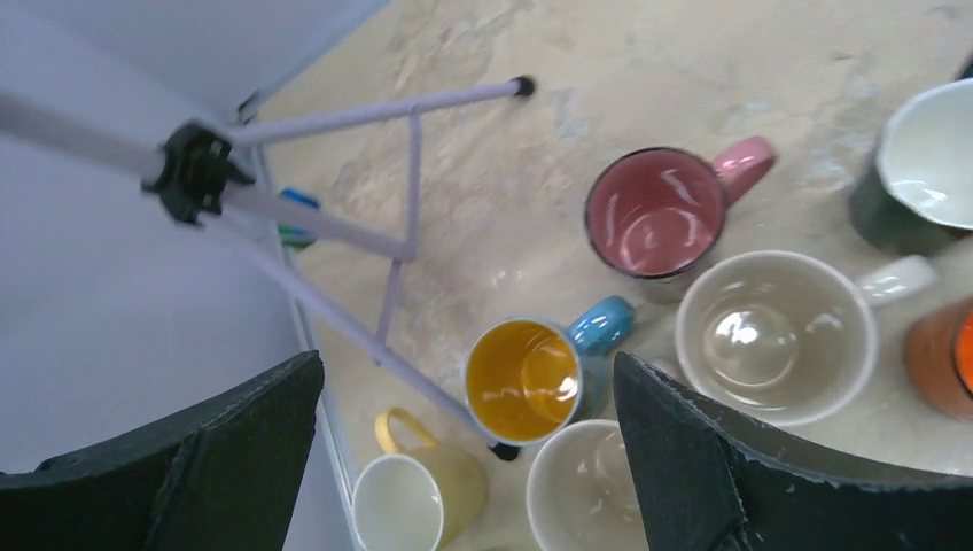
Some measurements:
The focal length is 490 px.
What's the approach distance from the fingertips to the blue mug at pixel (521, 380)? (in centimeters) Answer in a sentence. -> Looking down the gripper's axis, the fingertips are behind the blue mug at pixel (521, 380) by 14.2 cm.
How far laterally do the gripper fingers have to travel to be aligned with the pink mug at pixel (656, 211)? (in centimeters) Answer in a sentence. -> The left/right gap between the gripper fingers and the pink mug at pixel (656, 211) measures 14.5 cm to the right.
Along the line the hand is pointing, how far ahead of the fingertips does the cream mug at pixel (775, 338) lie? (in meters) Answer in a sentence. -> In the gripper's forward direction, the gap from the tips to the cream mug at pixel (775, 338) measures 0.134 m.
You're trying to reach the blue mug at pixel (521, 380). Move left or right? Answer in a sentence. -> Measured against the claw, the blue mug at pixel (521, 380) lies right.
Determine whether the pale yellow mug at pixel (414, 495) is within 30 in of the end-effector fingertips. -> yes
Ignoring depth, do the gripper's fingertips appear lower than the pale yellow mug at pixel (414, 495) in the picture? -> No.
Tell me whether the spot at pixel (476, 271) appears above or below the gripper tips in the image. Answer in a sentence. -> In the image, the spot at pixel (476, 271) is above the gripper tips.
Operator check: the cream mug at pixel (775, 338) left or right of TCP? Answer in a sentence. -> In this image, the cream mug at pixel (775, 338) sits on the gripper's right.
